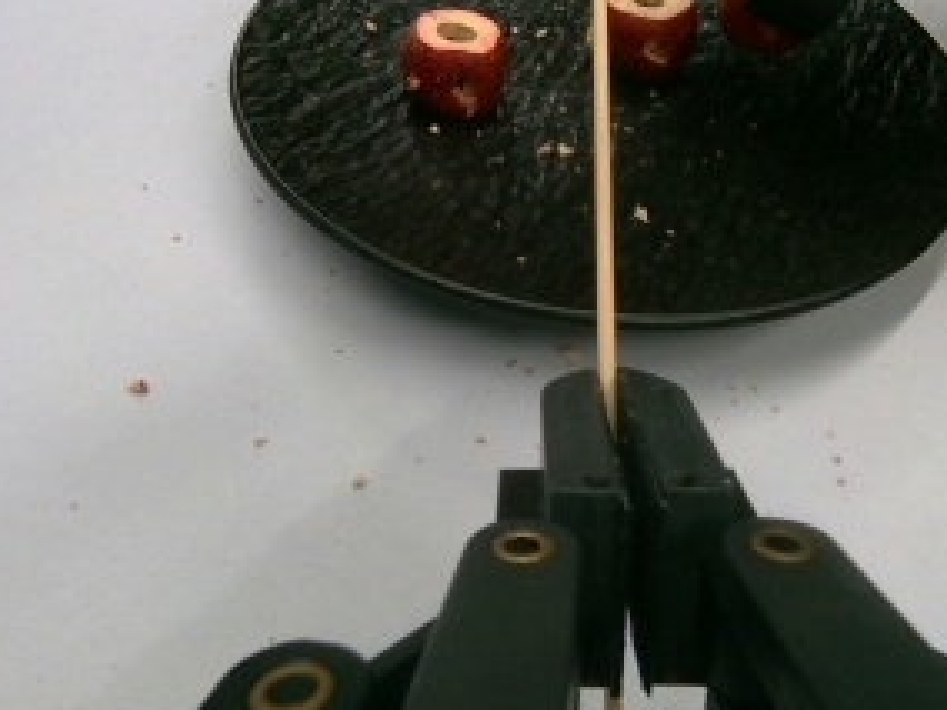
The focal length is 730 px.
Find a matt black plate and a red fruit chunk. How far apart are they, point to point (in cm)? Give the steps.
Matt black plate: at (798, 158), depth ≈ 20.2 cm
Red fruit chunk: at (455, 45), depth ≈ 19.3 cm
Gap across the image ≈ 9.9 cm
Depth gap = 20.2 - 19.3 = 0.9 cm
Total distance = √(gap across the image² + depth gap²) = √(9.9² + 0.9²) = 9.9 cm
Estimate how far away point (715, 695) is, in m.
0.077
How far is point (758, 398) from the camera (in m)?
0.168
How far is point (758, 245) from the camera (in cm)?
17.6
